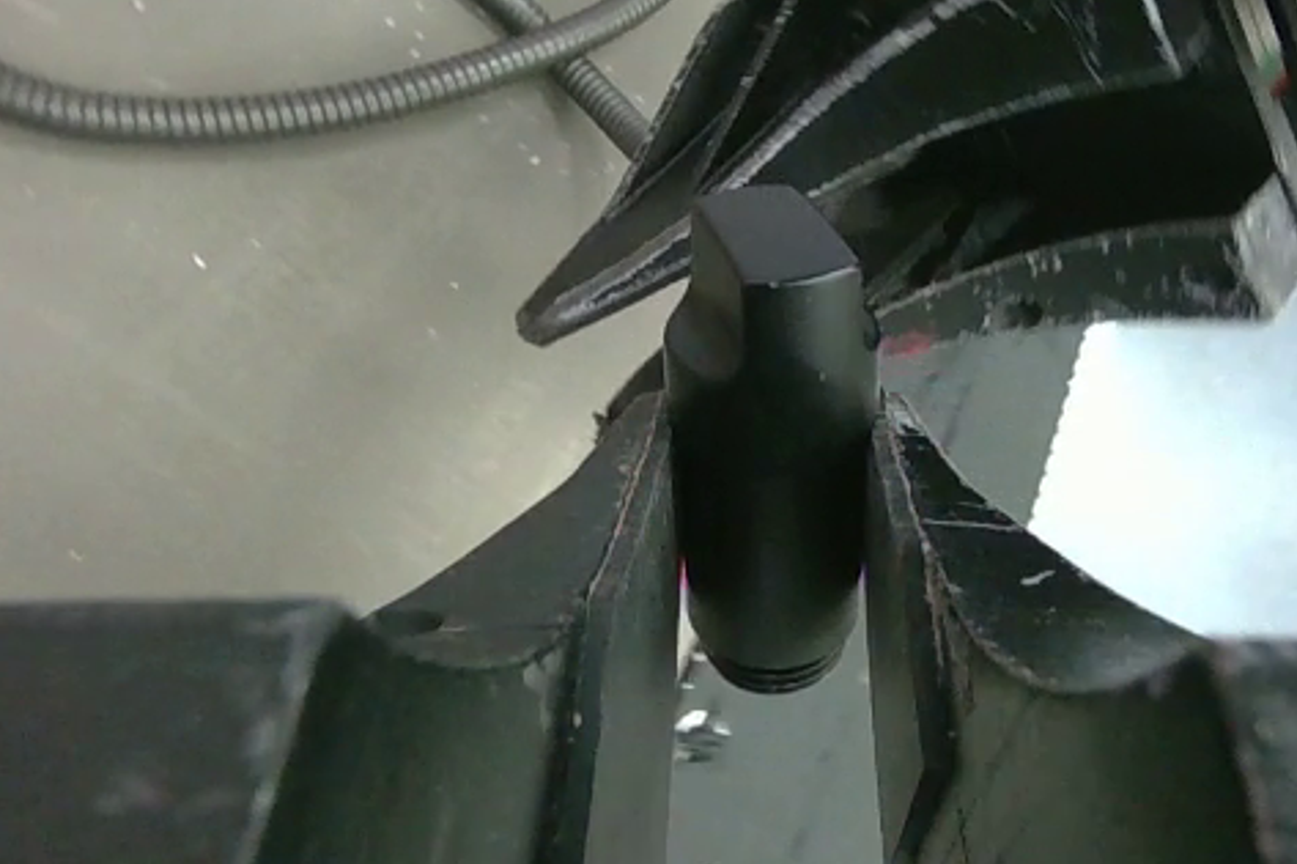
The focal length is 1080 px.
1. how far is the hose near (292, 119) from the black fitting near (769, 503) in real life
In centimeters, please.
Approximately 25.6 centimeters
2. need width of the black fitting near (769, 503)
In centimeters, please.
Approximately 2.2 centimeters
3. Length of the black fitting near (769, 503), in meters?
Approximately 0.064 meters
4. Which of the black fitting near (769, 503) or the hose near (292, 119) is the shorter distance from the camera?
The black fitting
